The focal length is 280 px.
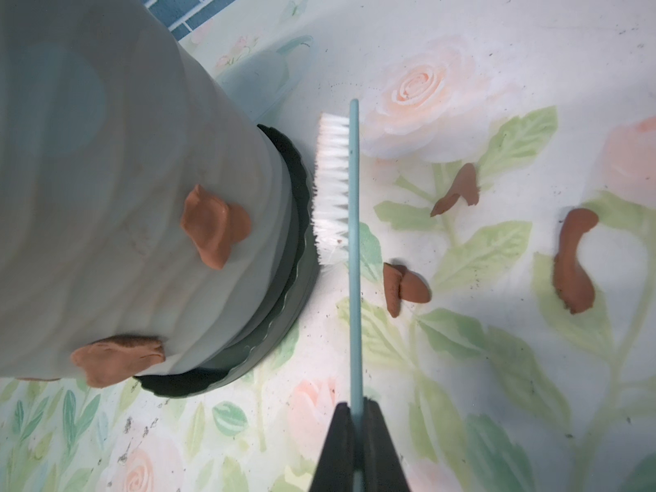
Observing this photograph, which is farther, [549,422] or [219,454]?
[219,454]

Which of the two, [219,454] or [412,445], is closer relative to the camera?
[412,445]

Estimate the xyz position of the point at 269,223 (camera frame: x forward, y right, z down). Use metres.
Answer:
(0.183, -0.037, -0.013)

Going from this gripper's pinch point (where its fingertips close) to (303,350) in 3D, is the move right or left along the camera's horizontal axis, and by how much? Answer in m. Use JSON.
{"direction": "left", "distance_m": 0.024}

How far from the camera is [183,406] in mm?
229

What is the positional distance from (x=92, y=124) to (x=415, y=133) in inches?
7.05

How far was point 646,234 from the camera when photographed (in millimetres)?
116

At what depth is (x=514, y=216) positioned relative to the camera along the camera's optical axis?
0.147 meters

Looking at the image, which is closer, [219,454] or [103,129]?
[103,129]

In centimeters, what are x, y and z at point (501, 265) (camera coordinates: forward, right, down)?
(14.3, 9.4, 1.0)

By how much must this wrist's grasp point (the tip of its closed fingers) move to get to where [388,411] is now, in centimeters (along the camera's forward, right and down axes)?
(5.4, 2.6, 3.2)

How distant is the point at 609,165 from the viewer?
13.3 centimetres

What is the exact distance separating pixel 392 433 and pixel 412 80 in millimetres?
230

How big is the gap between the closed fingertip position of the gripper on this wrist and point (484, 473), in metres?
0.081

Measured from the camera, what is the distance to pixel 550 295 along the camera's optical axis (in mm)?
127

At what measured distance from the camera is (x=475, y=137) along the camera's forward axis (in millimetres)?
174

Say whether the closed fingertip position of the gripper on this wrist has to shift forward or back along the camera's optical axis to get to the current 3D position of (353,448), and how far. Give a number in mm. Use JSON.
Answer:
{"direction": "back", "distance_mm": 18}

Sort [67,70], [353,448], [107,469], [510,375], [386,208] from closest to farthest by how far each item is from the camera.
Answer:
[353,448] < [67,70] < [510,375] < [386,208] < [107,469]

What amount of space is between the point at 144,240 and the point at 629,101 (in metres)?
0.252

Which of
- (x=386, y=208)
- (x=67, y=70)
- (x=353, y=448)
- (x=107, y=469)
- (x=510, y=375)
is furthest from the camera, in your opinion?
(x=107, y=469)

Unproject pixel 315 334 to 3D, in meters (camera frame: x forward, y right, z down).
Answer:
(0.187, -0.008, 0.056)

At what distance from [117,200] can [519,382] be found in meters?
0.192

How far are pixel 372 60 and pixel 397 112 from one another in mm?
70

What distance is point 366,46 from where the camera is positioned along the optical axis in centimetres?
26.0

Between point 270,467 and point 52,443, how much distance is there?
0.293 meters

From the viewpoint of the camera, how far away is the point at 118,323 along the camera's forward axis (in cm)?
13.8

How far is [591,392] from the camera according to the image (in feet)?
0.357
